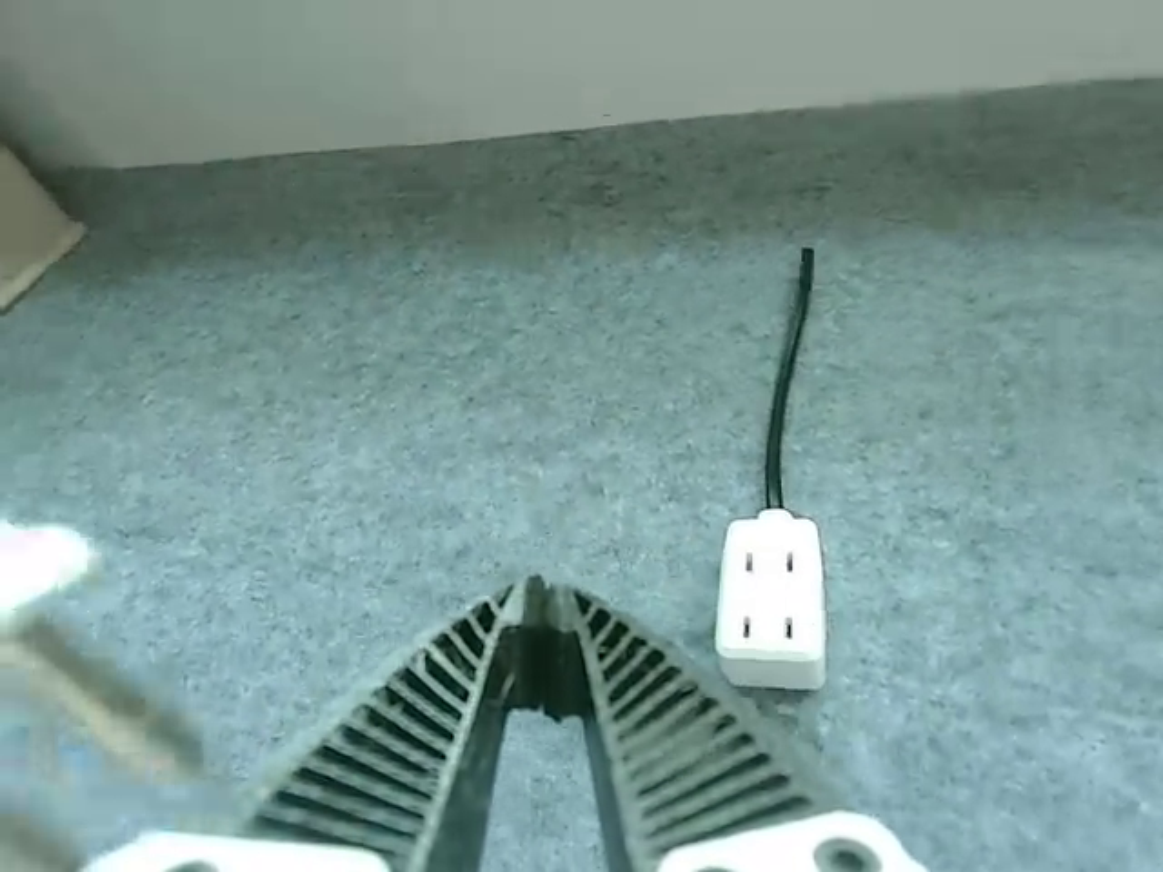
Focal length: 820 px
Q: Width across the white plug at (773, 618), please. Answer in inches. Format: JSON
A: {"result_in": 1.2}
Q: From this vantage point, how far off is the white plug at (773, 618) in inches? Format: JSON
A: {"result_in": 9.1}
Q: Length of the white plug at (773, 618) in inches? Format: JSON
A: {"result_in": 2.1}
